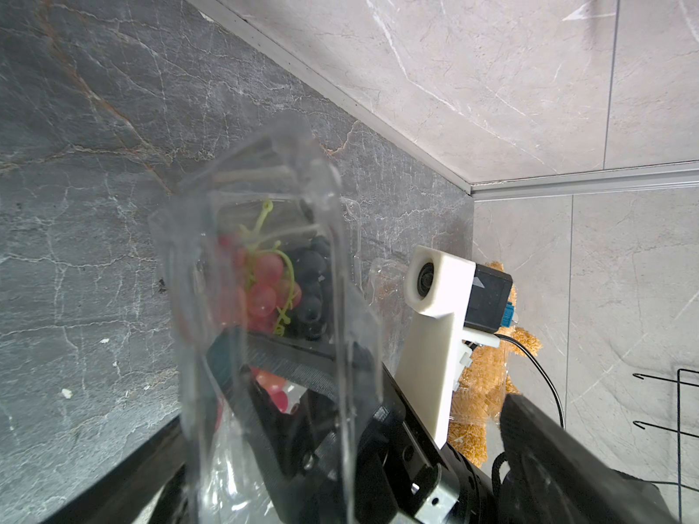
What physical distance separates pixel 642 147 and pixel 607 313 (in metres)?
0.280

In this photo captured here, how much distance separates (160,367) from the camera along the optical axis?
0.623 ft

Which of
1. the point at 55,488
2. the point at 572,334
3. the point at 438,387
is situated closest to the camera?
the point at 438,387

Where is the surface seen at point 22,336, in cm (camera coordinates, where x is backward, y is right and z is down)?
(-14.5, -15.4, 3.3)

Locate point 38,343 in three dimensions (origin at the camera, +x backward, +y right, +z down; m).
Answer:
(-0.150, -0.151, 0.037)

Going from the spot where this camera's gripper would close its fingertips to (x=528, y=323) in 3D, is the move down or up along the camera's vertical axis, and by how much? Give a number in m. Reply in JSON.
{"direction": "down", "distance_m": 0.075}

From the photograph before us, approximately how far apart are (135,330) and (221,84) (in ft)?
0.530

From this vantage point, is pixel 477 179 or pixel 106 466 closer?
pixel 106 466

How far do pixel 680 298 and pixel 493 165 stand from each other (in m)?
0.370

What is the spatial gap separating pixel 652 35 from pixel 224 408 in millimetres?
376

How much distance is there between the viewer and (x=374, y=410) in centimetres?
12.7

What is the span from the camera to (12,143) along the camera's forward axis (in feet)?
0.453

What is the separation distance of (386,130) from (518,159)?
27.2cm

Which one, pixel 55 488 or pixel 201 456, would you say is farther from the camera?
pixel 55 488

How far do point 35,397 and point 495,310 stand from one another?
8.99 inches

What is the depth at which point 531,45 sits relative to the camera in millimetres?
235

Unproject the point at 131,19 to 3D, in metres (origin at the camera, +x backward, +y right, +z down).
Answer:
(-0.167, -0.124, -0.129)

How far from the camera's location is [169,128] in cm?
18.5

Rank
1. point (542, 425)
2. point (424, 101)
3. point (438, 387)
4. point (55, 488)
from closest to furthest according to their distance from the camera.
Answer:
point (542, 425), point (438, 387), point (55, 488), point (424, 101)

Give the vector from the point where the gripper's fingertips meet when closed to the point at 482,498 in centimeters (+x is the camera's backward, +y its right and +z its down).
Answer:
(-5.5, 6.5, 6.6)

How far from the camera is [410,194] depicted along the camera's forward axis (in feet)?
1.363

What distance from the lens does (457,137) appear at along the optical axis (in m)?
0.421

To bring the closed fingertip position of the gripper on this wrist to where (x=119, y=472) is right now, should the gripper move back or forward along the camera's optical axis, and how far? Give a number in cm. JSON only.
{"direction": "back", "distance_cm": 3.0}

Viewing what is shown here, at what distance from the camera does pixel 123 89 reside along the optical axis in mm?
167

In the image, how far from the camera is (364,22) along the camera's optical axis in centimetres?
22.9

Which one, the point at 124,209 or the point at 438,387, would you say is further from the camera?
the point at 124,209

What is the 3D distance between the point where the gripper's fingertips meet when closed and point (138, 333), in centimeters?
15.3
